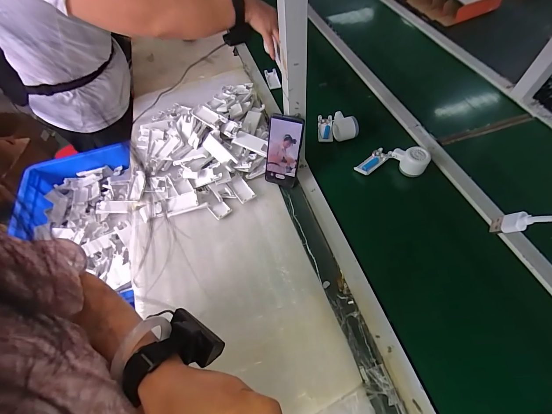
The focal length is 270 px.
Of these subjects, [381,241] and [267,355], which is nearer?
[267,355]

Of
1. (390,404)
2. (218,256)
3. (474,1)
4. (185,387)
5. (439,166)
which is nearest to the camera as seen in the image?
(185,387)

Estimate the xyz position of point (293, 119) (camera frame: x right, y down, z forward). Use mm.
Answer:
(38, -189, 569)

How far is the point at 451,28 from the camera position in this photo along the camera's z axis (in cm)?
105.8

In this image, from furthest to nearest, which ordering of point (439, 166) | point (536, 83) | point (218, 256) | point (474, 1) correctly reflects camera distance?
point (474, 1) → point (536, 83) → point (439, 166) → point (218, 256)

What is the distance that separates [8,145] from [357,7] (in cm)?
201.0

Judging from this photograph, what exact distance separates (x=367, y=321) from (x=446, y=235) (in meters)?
0.411

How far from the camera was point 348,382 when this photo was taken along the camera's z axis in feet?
1.408

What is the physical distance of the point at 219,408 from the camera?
0.711 ft

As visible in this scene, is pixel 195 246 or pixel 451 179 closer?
pixel 195 246

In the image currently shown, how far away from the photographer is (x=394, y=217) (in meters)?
0.754

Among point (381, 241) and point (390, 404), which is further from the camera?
point (381, 241)

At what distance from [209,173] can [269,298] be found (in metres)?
0.321

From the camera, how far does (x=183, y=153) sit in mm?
670

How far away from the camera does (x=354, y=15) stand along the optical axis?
1387 mm

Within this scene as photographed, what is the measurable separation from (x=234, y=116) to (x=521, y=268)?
82.0 cm

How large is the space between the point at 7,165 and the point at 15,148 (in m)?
0.100

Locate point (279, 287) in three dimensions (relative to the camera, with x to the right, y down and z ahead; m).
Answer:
(0.006, 0.157, 0.515)

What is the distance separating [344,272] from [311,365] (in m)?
0.179

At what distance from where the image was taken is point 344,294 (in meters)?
0.508

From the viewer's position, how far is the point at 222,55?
36.33 inches

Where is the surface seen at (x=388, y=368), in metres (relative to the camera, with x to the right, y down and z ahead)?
(0.188, 0.271, 0.445)

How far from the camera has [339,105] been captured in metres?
0.872
